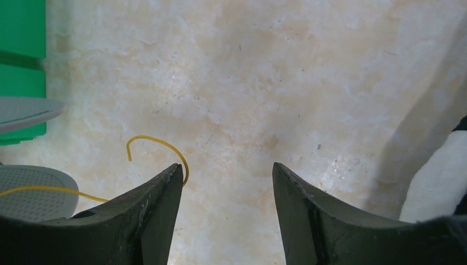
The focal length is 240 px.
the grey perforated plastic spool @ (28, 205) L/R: left
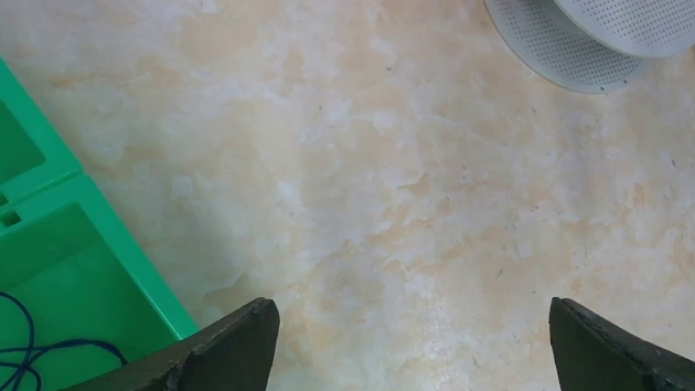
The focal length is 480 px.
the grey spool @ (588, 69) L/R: right
